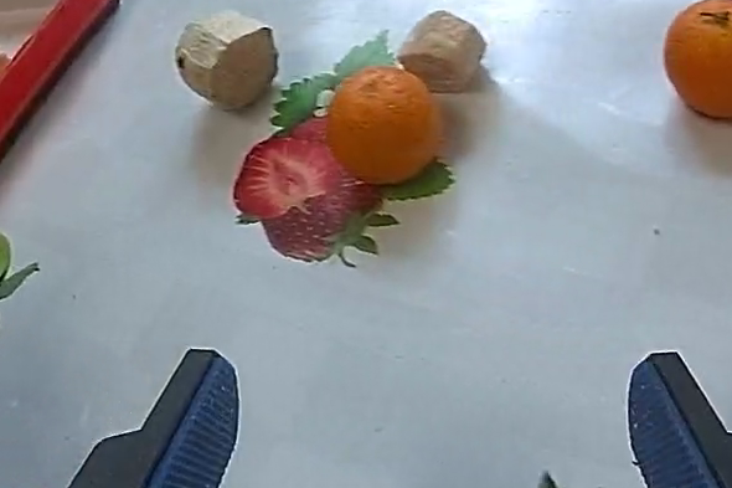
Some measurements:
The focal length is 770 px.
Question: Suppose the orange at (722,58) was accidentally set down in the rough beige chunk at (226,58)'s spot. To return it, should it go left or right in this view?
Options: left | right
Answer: right

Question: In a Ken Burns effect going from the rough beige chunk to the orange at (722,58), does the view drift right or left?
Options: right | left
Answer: right

